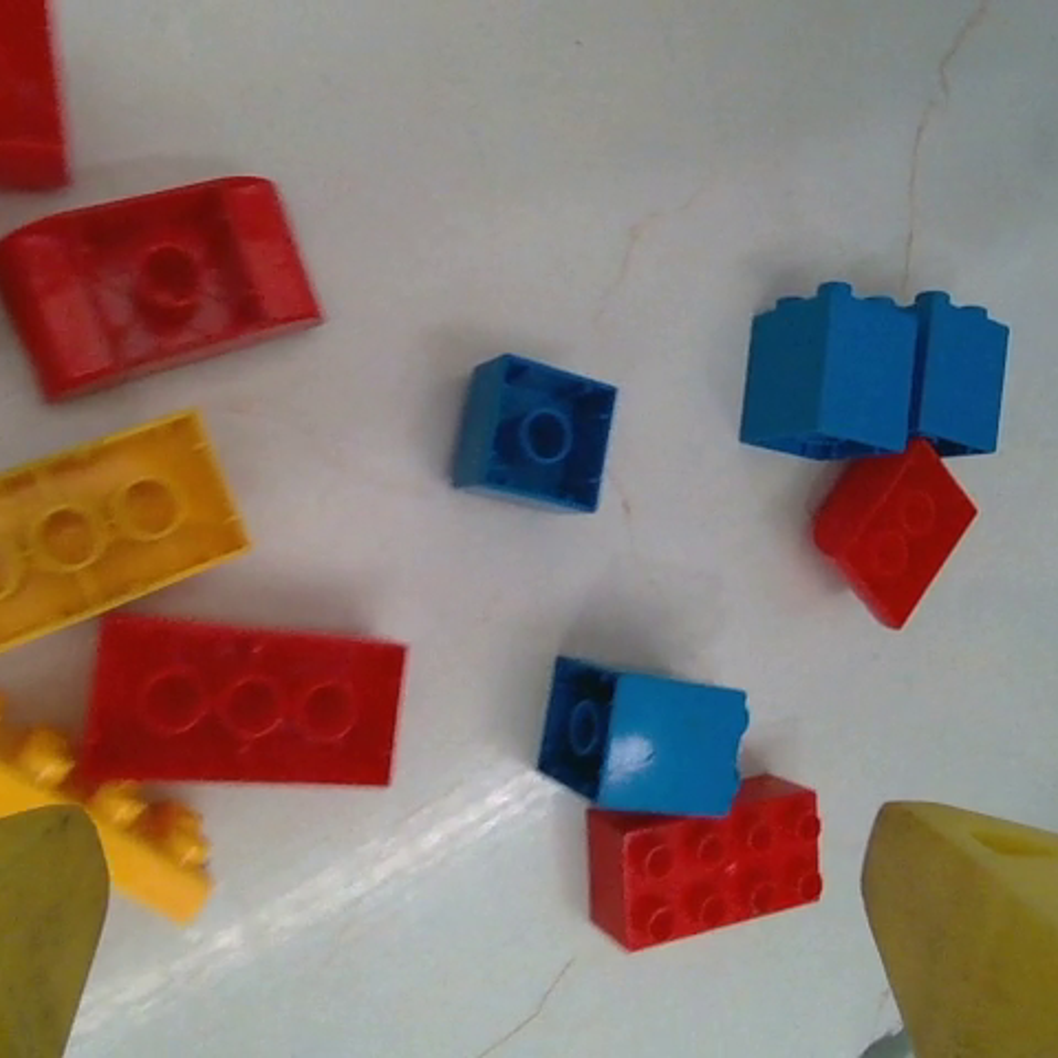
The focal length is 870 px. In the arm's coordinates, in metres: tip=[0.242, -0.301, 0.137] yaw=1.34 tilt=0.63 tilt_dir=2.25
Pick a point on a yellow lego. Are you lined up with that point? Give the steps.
Yellow lego: at (23, 552)
Going straight down, the gripper lands at: (294, 711)
Error right in the picture ~ -0.052 m
Error up in the picture ~ 0.034 m
Picture right, in the arm's axes = (cos(yaw), sin(yaw)) = (cos(1.34), sin(1.34)) = (0.229, 0.973)
Picture up, in the arm's axes = (-sin(yaw), cos(yaw)) = (-0.973, 0.229)
Move = error right * picture right + error up * picture up = -0.052 * (0.229, 0.973) + 0.034 * (-0.973, 0.229) = (-0.045, -0.043) m
Target = tip + move = (0.242, -0.301) + (-0.045, -0.043) = (0.197, -0.344) m
Length of the move = sqrt((-0.045)**2 + (-0.043)**2) = 0.062 m
Lined up (within 0.02 m)? 0.062 >= 0.02, so no
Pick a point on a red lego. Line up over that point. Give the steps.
Red lego: at (671, 876)
Going straight down, the gripper lands at: (294, 711)
Error right in the picture ~ 0.095 m
Error up in the picture ~ -0.050 m
Picture right, in the arm's axes = (cos(yaw), sin(yaw)) = (cos(1.34), sin(1.34)) = (0.229, 0.973)
Picture up, in the arm's axes = (-sin(yaw), cos(yaw)) = (-0.973, 0.229)
Move = error right * picture right + error up * picture up = 0.095 * (0.229, 0.973) + (-0.050) * (-0.973, 0.229) = (0.070, 0.081) m
Target = tip + move = (0.242, -0.301) + (0.070, 0.081) = (0.312, -0.220) m
Length of the move = sqrt(0.070**2 + 0.081**2) = 0.107 m
Lined up before moving (within 0.02 m)? 0.107 >= 0.02, so no
